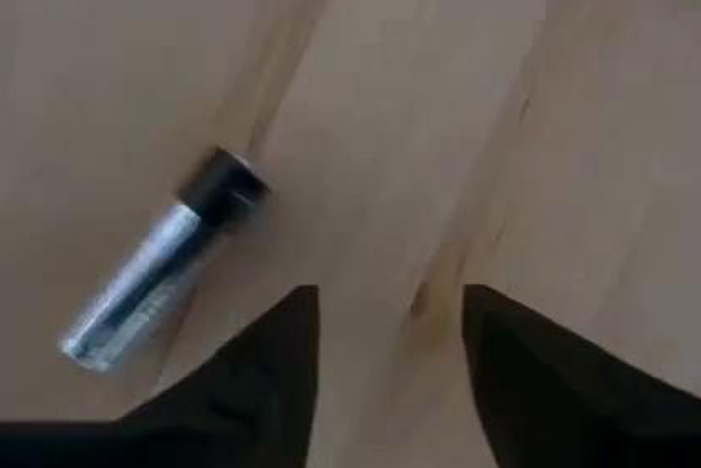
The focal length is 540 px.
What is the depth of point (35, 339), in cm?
11.4
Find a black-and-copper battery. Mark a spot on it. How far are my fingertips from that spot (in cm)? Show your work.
Where the fingertips would meet: pixel (387, 310), depth: about 11.0 cm
Black-and-copper battery: pixel (222, 192), depth: about 11.0 cm
Forward = object depth - fingertip depth = 11.0 - 11.0 = 0.0 cm
Right of the fingertips: about -3.4 cm
Down from the fingertips: about -2.4 cm
Distance = sqrt(forward^2 + right^2 + down^2) = sqrt(0.0^2 + (-3.4)^2 + (-2.4)^2) = 4.2 cm
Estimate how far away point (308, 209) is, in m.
0.121
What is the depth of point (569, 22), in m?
0.128
